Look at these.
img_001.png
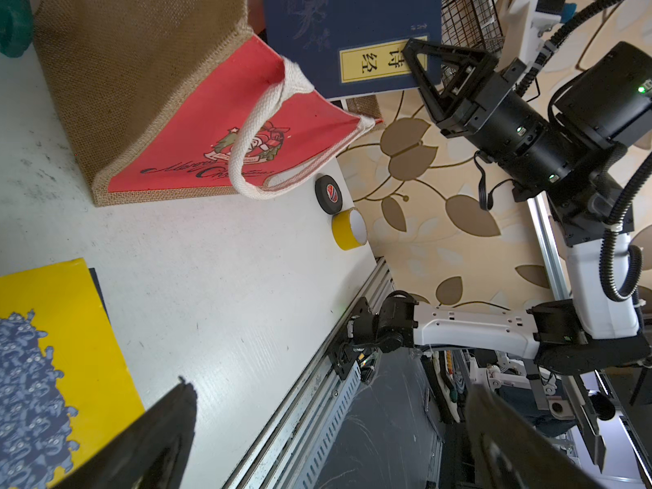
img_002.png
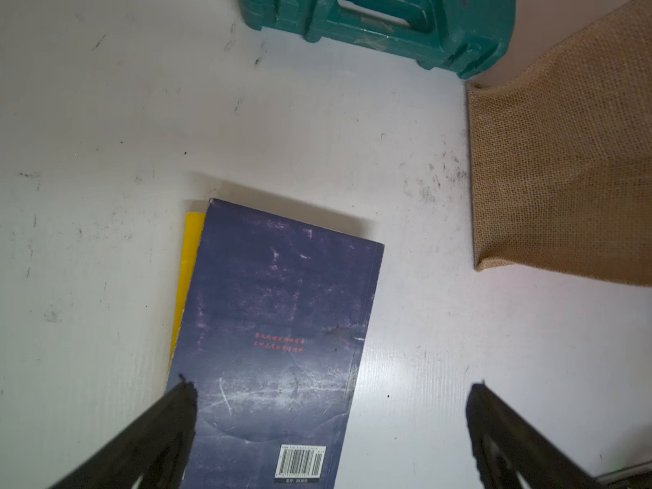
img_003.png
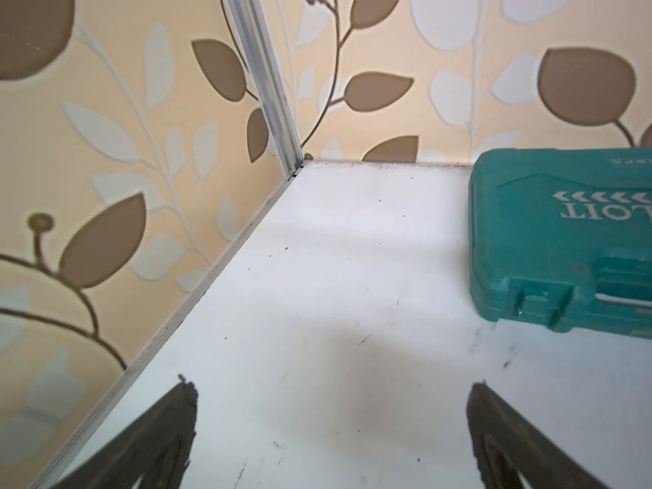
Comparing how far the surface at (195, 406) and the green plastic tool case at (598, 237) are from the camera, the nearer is the surface at (195, 406).
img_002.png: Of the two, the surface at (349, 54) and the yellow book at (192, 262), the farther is the surface at (349, 54).
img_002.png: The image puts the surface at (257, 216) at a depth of 8.1 inches.
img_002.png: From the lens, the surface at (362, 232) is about 10.4 inches away.
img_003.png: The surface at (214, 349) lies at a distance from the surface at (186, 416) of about 8.0 inches.
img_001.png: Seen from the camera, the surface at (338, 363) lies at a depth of 20.3 inches.
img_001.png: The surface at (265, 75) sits 7.8 inches from the camera.
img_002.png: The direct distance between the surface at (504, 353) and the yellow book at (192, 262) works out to 13.8 inches.
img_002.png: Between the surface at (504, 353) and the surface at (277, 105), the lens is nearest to the surface at (277, 105).
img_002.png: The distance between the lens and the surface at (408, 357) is 11.2 inches.
